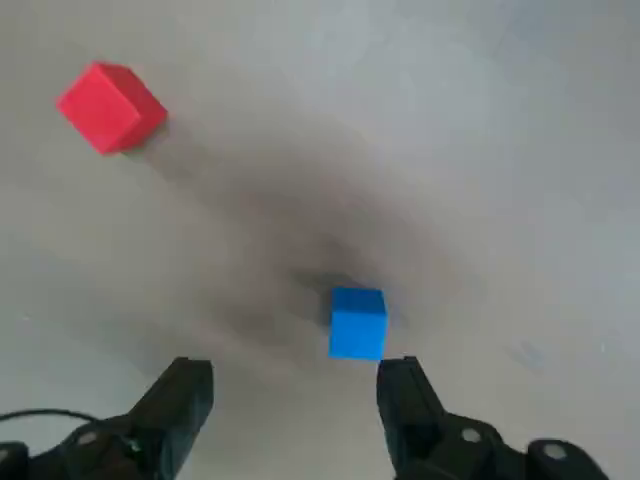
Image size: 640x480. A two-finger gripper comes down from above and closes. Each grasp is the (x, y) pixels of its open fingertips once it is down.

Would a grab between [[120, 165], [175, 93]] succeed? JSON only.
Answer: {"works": true}

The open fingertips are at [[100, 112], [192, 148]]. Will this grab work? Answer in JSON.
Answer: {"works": false, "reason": "finger_hits_object"}

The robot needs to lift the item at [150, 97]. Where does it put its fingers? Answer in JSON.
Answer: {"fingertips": [[106, 162], [135, 45]]}

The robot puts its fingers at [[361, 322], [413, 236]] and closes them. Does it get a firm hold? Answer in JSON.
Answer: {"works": false, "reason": "finger_hits_object"}

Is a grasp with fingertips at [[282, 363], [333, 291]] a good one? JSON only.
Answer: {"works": false, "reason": "finger_hits_object"}

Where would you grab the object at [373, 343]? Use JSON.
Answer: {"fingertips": [[314, 312], [396, 315]]}

